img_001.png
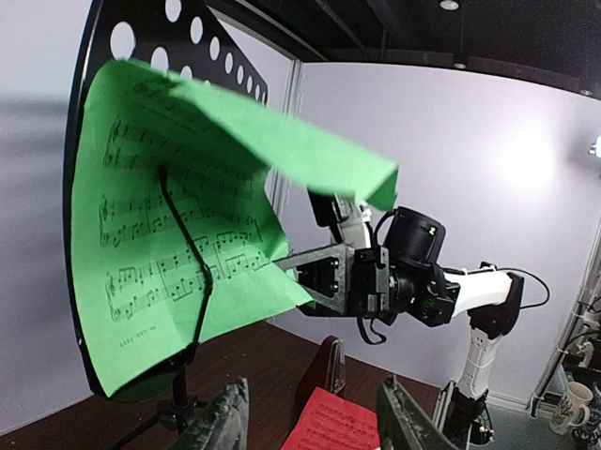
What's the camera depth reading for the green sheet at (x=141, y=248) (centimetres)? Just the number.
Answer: 17.0
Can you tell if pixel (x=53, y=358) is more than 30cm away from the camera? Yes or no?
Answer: Yes.
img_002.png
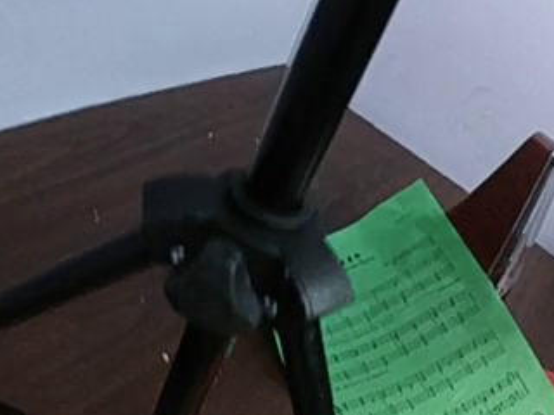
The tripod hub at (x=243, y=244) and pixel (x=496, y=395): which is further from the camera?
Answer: pixel (x=496, y=395)
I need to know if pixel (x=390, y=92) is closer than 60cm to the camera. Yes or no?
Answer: No.
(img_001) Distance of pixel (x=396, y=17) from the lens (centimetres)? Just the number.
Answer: 239.8
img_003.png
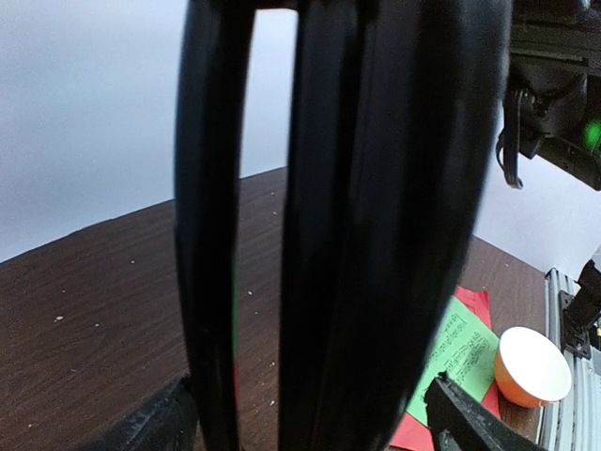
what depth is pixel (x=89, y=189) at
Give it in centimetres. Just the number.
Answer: 43.0
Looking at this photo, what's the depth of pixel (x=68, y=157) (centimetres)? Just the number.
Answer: 37.8
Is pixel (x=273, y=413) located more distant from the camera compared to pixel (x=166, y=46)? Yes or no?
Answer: No.
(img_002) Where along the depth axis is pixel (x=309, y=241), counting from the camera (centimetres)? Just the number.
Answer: 16.6
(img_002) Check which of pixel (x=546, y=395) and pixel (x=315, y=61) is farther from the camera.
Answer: pixel (x=546, y=395)
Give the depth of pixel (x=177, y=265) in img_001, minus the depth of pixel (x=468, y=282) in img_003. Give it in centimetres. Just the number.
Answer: -31.6
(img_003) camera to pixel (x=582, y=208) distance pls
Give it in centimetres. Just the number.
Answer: 54.2
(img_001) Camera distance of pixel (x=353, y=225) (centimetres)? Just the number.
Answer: 30.7
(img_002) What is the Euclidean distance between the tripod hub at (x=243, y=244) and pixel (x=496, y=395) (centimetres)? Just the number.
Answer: 37.4
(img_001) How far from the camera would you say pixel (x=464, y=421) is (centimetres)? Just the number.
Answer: 63.4
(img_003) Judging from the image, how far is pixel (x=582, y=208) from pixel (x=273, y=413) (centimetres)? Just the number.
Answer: 75.9
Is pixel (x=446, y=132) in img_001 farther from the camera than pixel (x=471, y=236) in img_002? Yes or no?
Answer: Yes.
